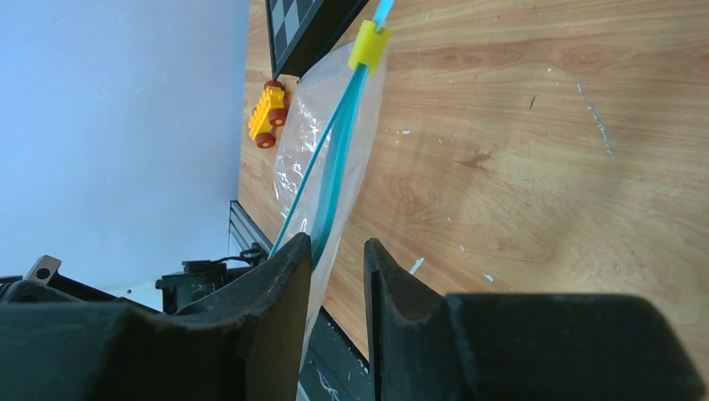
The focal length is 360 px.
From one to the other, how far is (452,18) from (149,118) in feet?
2.06

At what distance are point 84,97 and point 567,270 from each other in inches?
29.71

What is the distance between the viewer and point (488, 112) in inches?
8.41

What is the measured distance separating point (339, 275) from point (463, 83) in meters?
0.23

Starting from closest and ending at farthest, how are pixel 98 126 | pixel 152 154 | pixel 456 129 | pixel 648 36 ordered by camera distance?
pixel 648 36 → pixel 456 129 → pixel 98 126 → pixel 152 154

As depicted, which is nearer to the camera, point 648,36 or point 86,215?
point 648,36

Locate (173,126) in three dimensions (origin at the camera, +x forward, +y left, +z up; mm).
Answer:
(698, 347, 141)

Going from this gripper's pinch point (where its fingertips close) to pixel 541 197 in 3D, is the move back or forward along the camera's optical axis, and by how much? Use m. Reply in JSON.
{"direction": "forward", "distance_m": 0.037}

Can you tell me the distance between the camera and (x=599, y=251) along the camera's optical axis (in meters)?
0.16

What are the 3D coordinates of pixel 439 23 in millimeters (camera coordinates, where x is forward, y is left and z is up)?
(248, -62, 122)

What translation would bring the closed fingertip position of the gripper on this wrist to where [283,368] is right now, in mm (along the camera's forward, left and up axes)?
(-54, 12, -27)

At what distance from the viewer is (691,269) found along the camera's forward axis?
13.6 centimetres

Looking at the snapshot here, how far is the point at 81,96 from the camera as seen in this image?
2.026 feet

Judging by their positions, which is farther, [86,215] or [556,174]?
[86,215]

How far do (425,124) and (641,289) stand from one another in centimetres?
16.0

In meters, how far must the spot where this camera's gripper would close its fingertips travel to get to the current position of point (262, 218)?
0.48

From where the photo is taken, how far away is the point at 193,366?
0.164ft

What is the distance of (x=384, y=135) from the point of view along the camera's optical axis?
0.30 metres

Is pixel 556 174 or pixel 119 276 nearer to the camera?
pixel 556 174

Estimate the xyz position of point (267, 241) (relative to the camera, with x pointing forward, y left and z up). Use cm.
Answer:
(58.8, 13.7, -7.0)

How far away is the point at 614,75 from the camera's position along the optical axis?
0.514 feet

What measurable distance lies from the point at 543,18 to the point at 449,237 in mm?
137

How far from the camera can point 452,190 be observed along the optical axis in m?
0.24

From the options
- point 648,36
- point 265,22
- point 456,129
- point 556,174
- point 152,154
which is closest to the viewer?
point 648,36

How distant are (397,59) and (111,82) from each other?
1.920 ft

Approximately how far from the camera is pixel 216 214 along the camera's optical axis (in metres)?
0.79

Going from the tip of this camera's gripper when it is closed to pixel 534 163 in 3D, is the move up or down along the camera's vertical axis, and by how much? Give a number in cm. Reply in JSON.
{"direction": "up", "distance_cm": 3.7}
